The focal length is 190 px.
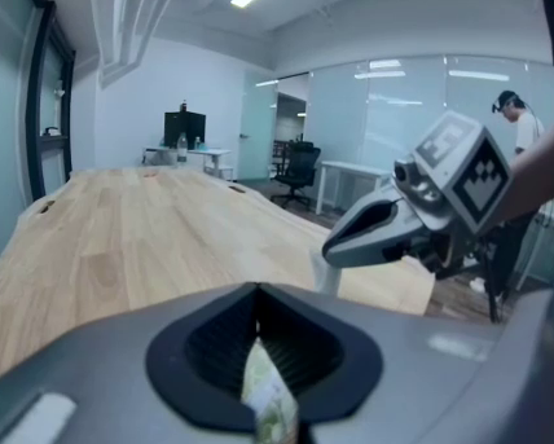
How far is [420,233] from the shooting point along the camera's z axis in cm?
16.1

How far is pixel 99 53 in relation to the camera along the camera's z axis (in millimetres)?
998

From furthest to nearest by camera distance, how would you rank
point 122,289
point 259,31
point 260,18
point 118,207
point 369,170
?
point 259,31
point 260,18
point 369,170
point 118,207
point 122,289

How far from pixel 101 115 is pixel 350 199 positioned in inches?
160.46

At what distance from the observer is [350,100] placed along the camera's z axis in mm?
2736

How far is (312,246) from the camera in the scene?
0.426 meters

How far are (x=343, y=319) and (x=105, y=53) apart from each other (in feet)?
10.506

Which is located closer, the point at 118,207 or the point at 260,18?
the point at 118,207

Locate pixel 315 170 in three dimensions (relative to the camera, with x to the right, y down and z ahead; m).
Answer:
(0.632, -0.829, 3.084)

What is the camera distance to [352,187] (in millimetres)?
3035

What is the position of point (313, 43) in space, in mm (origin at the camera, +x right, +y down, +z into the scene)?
(791, -3274, 2730)

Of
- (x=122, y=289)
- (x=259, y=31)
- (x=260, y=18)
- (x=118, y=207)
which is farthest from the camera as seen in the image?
(x=259, y=31)

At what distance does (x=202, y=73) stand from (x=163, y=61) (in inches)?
27.91

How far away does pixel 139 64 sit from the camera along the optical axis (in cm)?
185.7

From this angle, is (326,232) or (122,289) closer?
(122,289)

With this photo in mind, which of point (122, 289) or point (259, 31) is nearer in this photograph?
point (122, 289)

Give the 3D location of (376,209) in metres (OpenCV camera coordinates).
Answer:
(0.113, -0.012, 0.213)

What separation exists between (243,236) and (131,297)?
25.3 centimetres

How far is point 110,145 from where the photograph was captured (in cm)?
213.4

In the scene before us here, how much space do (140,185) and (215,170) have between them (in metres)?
1.976

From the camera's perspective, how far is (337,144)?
10.165 feet

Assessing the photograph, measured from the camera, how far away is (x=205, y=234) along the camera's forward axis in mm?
406

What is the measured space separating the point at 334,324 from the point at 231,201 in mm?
614
